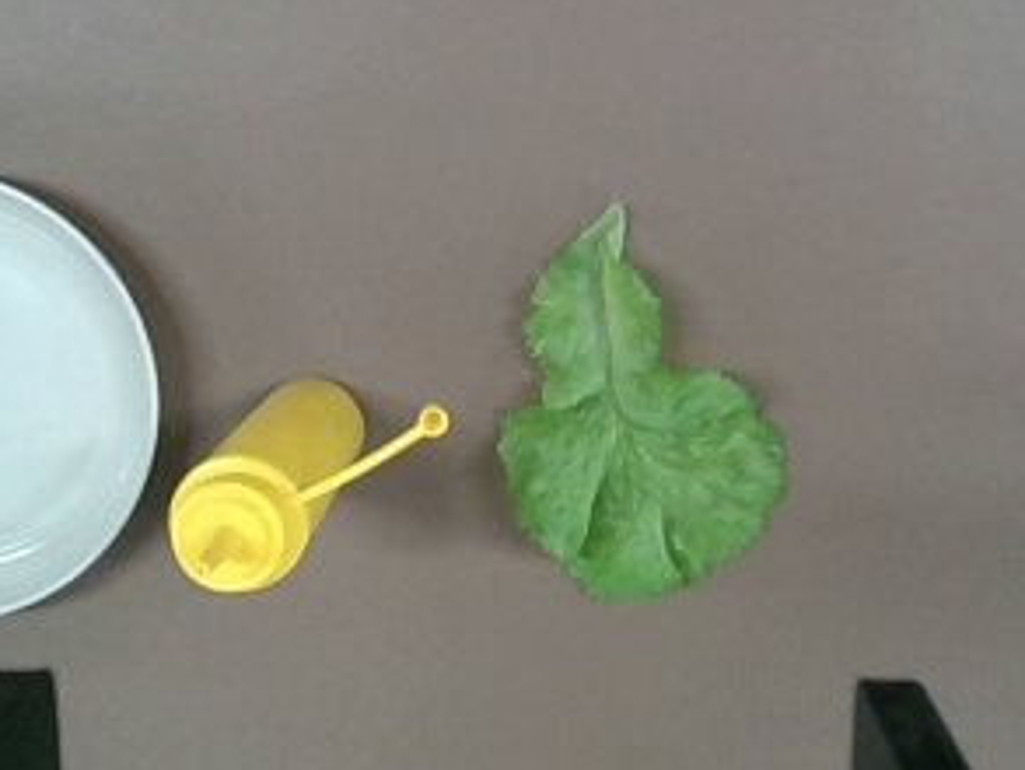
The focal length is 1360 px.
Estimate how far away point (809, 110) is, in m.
0.587
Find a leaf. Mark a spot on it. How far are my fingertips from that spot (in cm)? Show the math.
Where the fingertips would meet: at (468, 712), depth ≈ 16.4 cm
Leaf: at (645, 467), depth ≈ 58.9 cm
Forward = object depth − fingertip depth = 58.9 − 16.4 = 42.5 cm
Right of the fingertips ≈ 4.9 cm
Down from the fingertips ≈ 4.8 cm
Straight-line distance = √(forward² + right² + down²) = √(42.5² + 4.9² + 4.8²) = 43.0 cm
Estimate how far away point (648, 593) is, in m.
0.597
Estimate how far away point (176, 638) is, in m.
0.610
